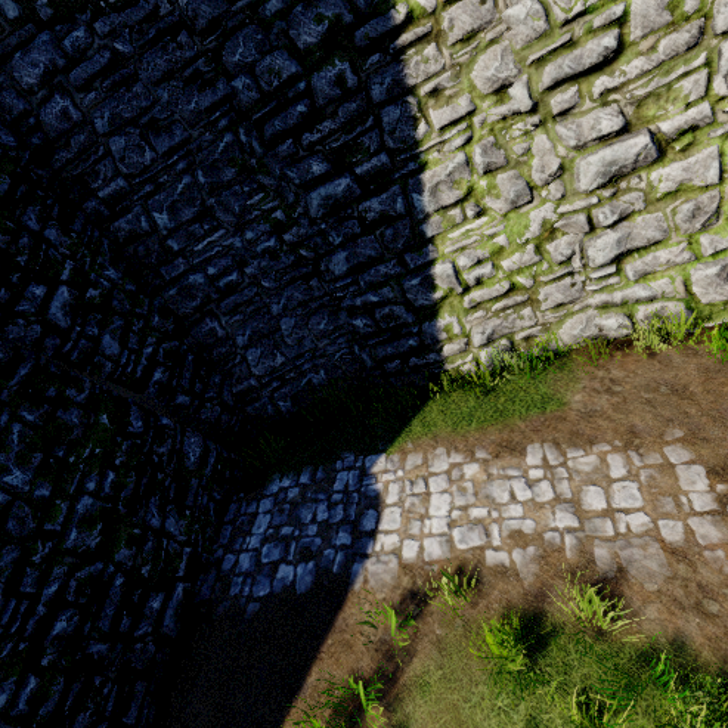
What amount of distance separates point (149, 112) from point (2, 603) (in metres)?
6.46

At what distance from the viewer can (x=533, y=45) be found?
5663 mm

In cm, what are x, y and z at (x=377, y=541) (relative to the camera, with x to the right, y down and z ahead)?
(15, 230, 627)

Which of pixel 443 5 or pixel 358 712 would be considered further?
pixel 443 5

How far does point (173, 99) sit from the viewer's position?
649cm

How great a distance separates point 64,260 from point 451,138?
5678 millimetres

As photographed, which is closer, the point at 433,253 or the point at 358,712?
the point at 358,712

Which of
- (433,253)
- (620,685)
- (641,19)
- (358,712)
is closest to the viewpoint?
(620,685)

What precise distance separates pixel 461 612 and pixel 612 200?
17.9 feet

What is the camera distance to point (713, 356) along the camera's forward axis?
6479 mm

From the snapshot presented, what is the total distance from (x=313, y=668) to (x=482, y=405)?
13.5 ft

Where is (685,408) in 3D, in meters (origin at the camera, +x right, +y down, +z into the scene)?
(3.88, 0.53, 6.10)

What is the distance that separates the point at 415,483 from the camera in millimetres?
6718

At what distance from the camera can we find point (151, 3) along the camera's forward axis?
19.3 ft

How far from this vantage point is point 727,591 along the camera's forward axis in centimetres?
466

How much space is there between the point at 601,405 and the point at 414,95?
4773mm

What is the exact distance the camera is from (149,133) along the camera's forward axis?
6.68m

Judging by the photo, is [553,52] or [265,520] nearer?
[553,52]

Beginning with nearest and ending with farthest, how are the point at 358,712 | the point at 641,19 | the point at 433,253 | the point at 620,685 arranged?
the point at 620,685
the point at 358,712
the point at 641,19
the point at 433,253

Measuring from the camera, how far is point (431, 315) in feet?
24.7

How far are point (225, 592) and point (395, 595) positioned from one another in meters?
2.49

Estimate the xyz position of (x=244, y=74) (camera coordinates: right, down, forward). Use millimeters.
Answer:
(-1645, -3955, 6217)

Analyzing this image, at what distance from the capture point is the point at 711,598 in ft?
15.3
